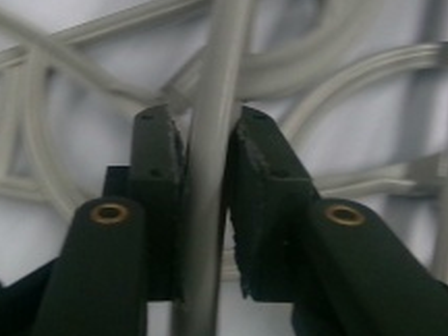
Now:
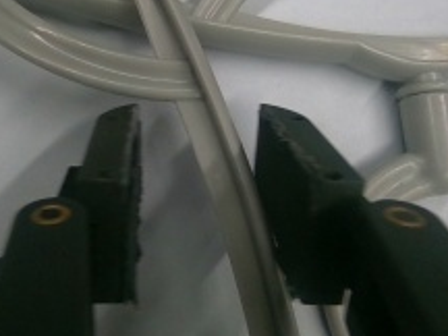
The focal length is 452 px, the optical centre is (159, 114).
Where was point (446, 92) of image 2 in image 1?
out of view
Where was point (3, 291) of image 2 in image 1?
on the gripper
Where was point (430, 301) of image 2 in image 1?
on the gripper
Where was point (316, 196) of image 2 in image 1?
on the gripper
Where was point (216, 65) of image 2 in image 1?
hidden
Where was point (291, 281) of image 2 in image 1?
on the gripper
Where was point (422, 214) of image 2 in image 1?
on the gripper
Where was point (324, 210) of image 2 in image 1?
on the gripper
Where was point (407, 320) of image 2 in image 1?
on the gripper
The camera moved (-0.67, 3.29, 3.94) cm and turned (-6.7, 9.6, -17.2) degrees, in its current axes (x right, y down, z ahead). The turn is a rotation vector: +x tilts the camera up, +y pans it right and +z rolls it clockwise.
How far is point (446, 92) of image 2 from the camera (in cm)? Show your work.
Same point in image 1: out of view, so can't triangulate
Depth by eye: about 9.8 cm
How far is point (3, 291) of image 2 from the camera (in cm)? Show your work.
Same point in image 1: it moves with the camera, so can't triangulate
Depth by eye: about 5.3 cm
